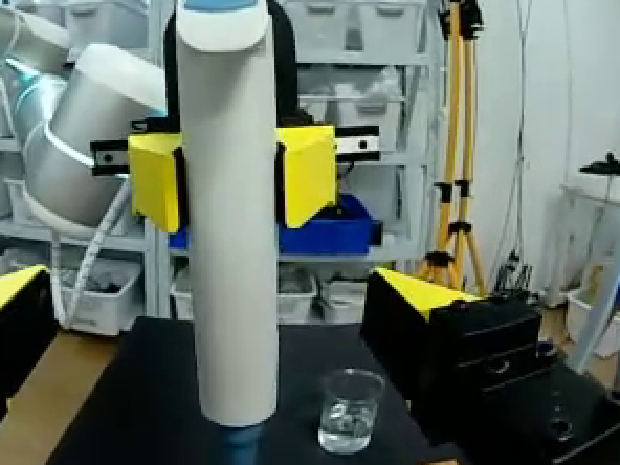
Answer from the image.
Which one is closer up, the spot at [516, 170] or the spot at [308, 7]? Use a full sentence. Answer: Of the spot at [516, 170] and the spot at [308, 7], the lower depth value goes to the spot at [308, 7].
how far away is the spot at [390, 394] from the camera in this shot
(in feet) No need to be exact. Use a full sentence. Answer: The spot at [390, 394] is at a depth of 2 feet.
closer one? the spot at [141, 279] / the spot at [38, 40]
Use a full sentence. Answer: Measured from the camera, the closer of the spot at [141, 279] and the spot at [38, 40] is the spot at [38, 40].
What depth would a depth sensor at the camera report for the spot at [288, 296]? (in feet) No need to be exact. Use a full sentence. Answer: The camera depth at the spot at [288, 296] is 6 feet.
